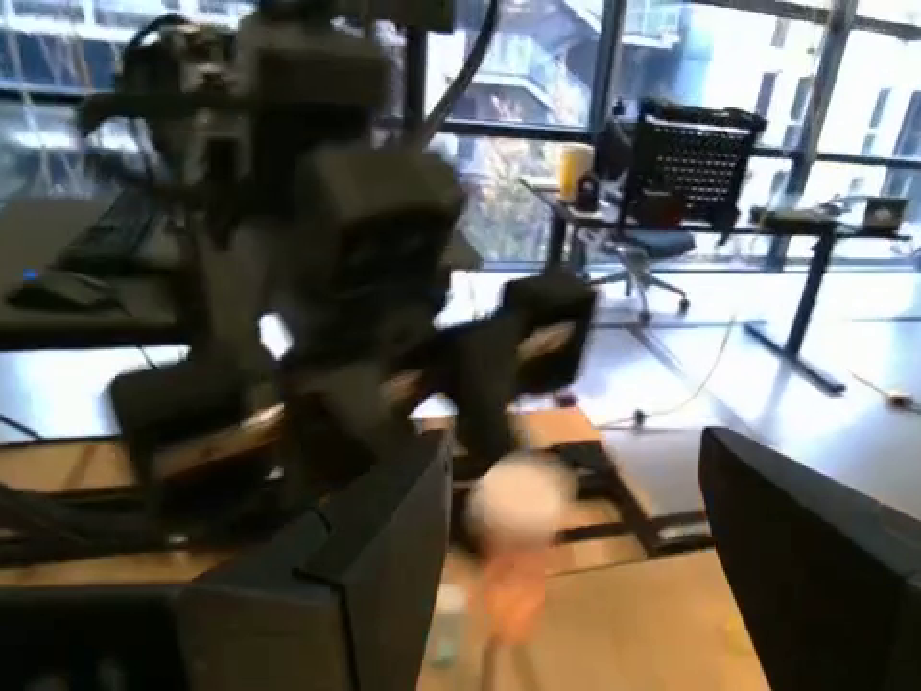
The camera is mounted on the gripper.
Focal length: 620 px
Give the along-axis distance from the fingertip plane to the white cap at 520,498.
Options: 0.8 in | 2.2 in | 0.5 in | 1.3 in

2.2 in

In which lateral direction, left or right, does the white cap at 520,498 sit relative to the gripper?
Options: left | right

left

